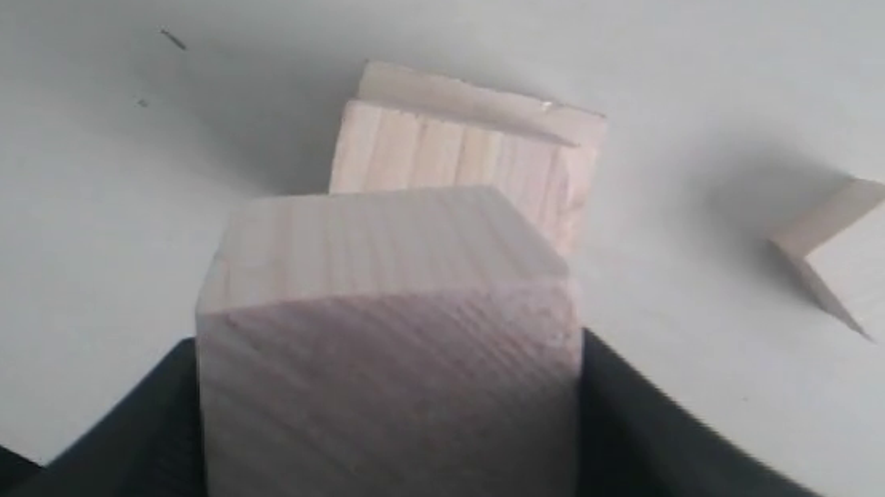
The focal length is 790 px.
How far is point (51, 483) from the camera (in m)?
0.08
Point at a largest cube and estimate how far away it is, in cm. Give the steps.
Position in the image: (390, 341)
Endpoints: (202, 388), (575, 388)
Apparent span = 575 − 202 = 373 px
Actual span ≈ 4.6 cm
Depth = focal length × actual span ÷ apparent span = 790 × 4.6 ÷ 373 = 9.7 cm
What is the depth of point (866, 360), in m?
0.31
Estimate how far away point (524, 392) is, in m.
0.10
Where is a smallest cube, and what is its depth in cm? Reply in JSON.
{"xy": [833, 245], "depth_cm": 27.4}
